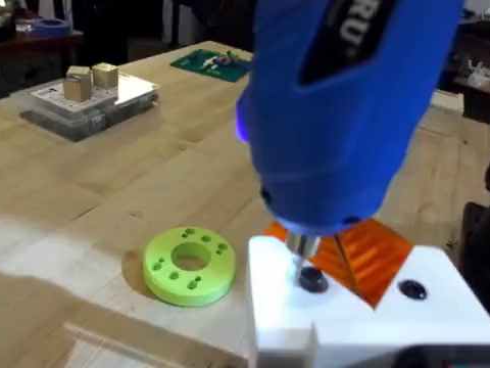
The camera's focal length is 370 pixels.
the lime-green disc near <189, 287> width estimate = 0.085 m
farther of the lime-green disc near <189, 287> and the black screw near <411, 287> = the lime-green disc
